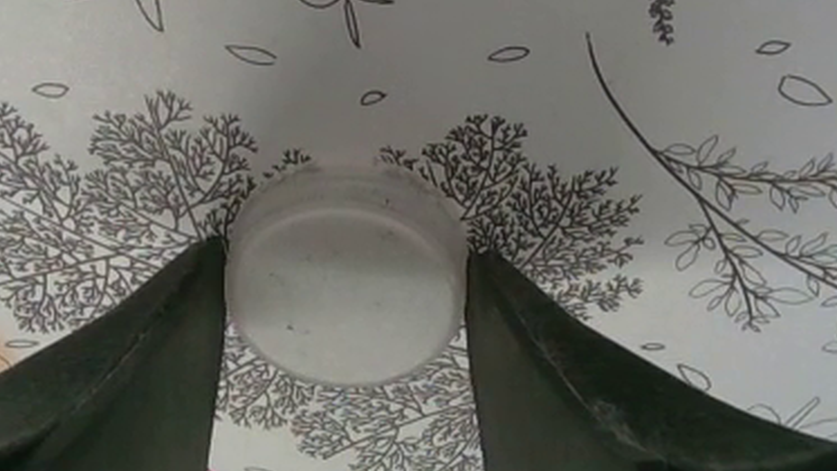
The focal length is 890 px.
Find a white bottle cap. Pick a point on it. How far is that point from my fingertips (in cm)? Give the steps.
Where the fingertips would meet: pixel (344, 265), depth ≈ 14.9 cm
White bottle cap: pixel (346, 256), depth ≈ 13.8 cm
Ahead = object depth - fingertip depth = 13.8 - 14.9 = -1.1 cm
Right of the fingertips ≈ 0.1 cm
Down from the fingertips ≈ -0.3 cm
Total distance = √(ahead² + right² + down²) = √((-1.1)² + 0.1² + (-0.3)²) = 1.1 cm
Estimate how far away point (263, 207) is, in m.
0.14
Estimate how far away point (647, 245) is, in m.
0.15
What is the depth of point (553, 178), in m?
0.14
